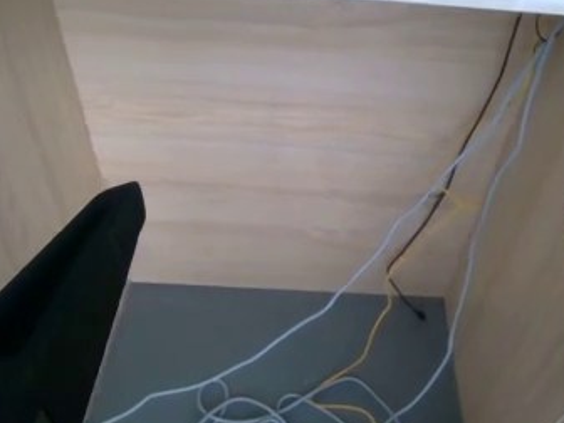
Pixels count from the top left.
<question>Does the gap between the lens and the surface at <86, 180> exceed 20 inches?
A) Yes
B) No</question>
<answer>A) Yes</answer>
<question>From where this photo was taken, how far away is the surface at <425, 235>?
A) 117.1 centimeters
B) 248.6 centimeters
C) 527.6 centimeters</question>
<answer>A) 117.1 centimeters</answer>
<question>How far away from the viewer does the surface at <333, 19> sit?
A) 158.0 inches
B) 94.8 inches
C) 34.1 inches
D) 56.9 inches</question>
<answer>C) 34.1 inches</answer>
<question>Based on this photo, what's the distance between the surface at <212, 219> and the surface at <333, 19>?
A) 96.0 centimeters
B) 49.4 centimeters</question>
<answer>B) 49.4 centimeters</answer>
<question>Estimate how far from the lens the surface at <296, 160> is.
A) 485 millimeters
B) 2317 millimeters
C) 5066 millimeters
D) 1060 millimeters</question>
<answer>D) 1060 millimeters</answer>
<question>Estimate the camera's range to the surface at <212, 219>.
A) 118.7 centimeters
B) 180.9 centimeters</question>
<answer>A) 118.7 centimeters</answer>
